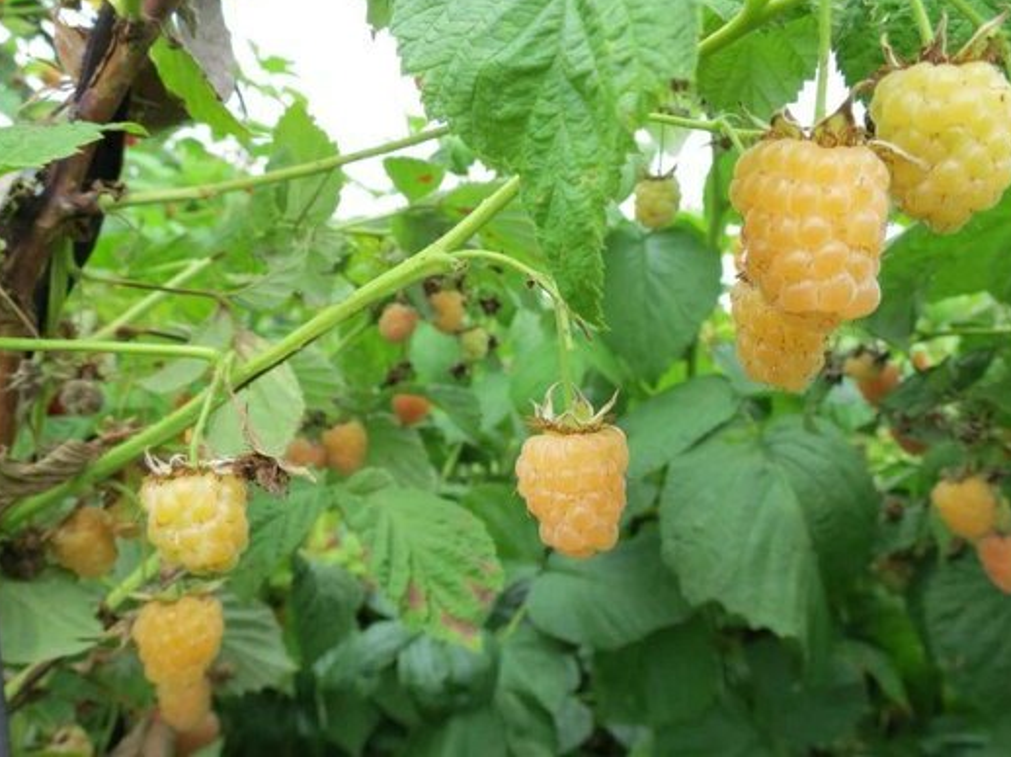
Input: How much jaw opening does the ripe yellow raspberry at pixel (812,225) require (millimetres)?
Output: Looks like 20mm.
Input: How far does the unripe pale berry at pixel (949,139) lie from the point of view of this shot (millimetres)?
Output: The camera is 260mm from the unripe pale berry at pixel (949,139).
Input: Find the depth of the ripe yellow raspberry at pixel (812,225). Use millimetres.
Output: That's 260mm.
